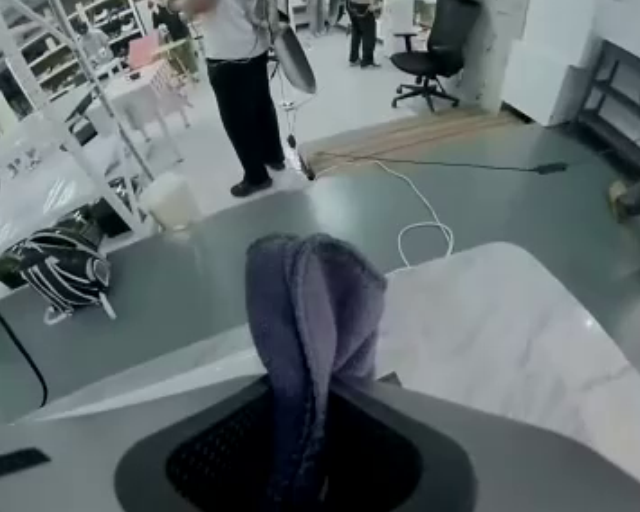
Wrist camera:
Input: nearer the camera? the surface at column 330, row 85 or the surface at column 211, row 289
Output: the surface at column 211, row 289
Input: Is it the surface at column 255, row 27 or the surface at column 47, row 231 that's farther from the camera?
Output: the surface at column 255, row 27
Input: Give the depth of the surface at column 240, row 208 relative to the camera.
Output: 1.37 meters
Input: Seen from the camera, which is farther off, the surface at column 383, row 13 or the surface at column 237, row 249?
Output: the surface at column 383, row 13
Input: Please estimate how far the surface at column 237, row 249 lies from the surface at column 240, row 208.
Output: 0.27 meters
